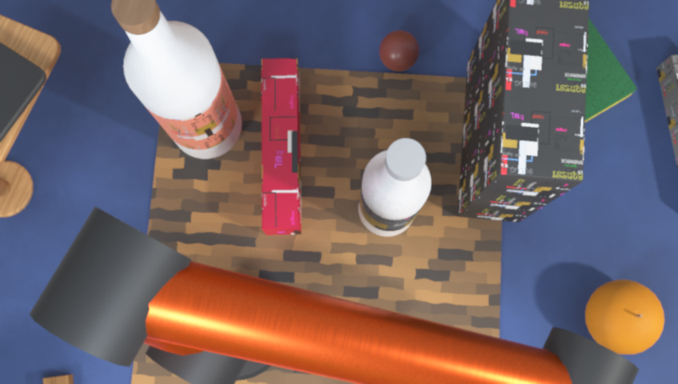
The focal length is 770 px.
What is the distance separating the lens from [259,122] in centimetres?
82.6

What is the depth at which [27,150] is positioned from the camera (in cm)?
82.2

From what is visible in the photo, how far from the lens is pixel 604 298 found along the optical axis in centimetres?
73.9

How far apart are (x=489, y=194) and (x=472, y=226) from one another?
0.443ft

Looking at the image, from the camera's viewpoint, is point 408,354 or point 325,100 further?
point 325,100

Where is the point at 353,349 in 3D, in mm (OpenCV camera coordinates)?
(10, 108, 528)

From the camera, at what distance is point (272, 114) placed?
0.779m

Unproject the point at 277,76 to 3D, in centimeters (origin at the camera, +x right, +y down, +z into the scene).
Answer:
(-6.3, -11.8, 78.6)

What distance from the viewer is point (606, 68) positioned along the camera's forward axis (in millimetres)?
814

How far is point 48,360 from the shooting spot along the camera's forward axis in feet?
2.562

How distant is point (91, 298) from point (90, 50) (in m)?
0.449

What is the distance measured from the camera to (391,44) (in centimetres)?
80.0

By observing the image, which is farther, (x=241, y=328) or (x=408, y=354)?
(x=408, y=354)

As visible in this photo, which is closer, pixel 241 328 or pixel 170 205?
pixel 241 328

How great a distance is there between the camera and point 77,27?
848mm

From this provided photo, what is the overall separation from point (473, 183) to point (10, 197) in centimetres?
47.8

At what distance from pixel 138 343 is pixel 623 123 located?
575mm

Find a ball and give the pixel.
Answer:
(399,50)
